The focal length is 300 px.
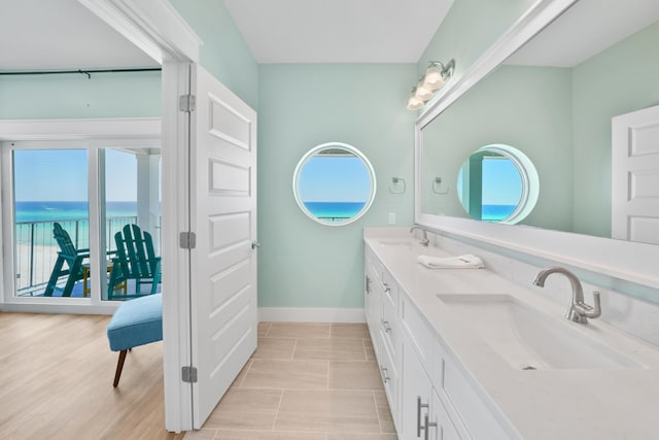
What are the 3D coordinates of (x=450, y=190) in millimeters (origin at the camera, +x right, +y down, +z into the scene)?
(884, -218, 2219)

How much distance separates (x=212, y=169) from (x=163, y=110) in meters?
0.39

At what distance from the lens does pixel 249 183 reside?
7.88ft

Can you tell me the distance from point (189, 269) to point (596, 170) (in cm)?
180

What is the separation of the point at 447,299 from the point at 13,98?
4.58 metres

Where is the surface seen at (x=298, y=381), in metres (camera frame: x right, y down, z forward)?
(-0.22, 1.13, 2.13)

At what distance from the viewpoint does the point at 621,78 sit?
2.90 ft

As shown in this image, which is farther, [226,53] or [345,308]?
[345,308]

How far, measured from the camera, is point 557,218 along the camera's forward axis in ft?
3.85

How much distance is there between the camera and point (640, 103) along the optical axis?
2.73 feet

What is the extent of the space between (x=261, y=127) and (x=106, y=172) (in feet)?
6.20

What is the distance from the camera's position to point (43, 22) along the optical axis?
7.71 ft

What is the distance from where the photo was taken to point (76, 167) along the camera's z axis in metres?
3.43

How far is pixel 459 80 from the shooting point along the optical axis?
1977 mm

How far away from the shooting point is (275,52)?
2.89 metres

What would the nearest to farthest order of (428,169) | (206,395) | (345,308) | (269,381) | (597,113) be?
(597,113) < (206,395) < (269,381) < (428,169) < (345,308)

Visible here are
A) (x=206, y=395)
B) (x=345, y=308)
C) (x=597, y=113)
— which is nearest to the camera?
(x=597, y=113)

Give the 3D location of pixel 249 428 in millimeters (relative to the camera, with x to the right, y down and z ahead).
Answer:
(-446, 1163, 1697)

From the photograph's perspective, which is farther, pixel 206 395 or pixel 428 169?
pixel 428 169

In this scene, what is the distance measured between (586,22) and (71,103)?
4.22m

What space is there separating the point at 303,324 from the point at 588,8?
2.97 meters

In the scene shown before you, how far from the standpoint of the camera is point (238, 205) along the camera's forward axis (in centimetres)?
219
